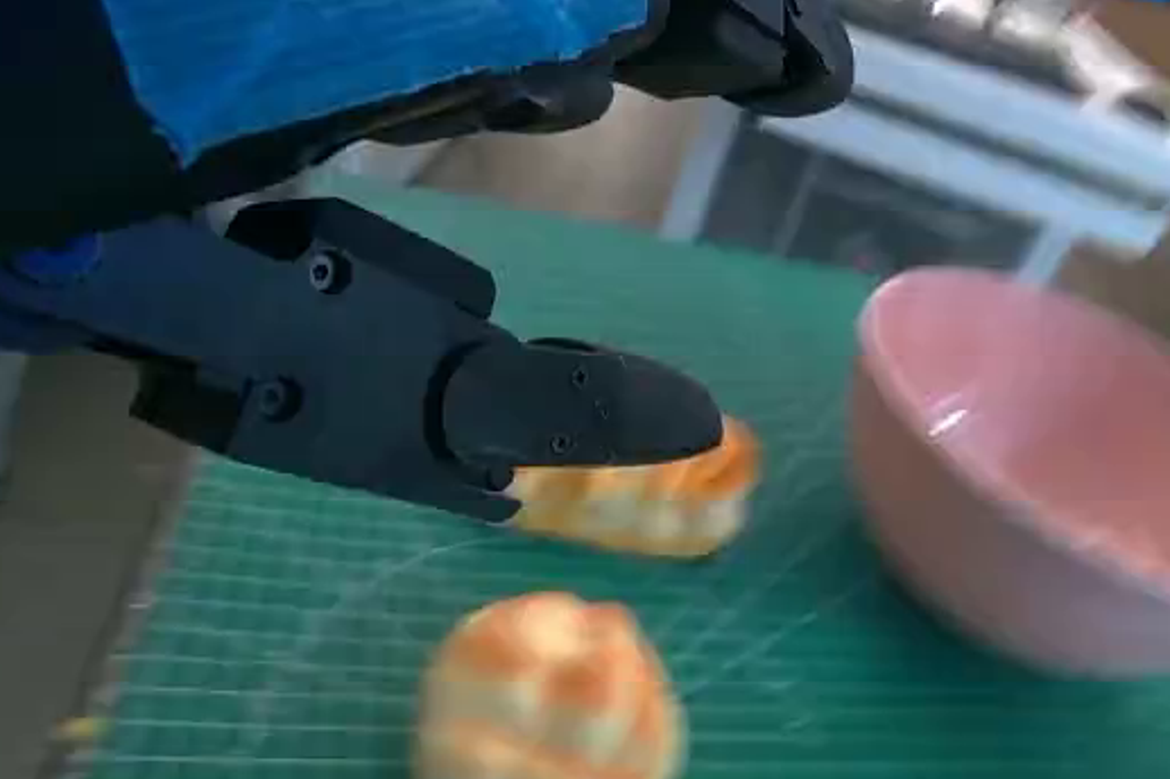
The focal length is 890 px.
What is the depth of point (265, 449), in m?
0.079
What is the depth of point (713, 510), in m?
0.331
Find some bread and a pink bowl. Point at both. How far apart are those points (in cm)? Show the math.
Bread: pixel (548, 725), depth: about 22.3 cm
Pink bowl: pixel (1067, 485), depth: about 41.5 cm
Gap in the image plane: about 21.8 cm
Depth gap = 41.5 - 22.3 = 19.2 cm
Total distance = sqrt(gap in the image plane^2 + depth gap^2) = sqrt(21.8^2 + 19.2^2) = 29.0 cm
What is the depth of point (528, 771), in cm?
21.6
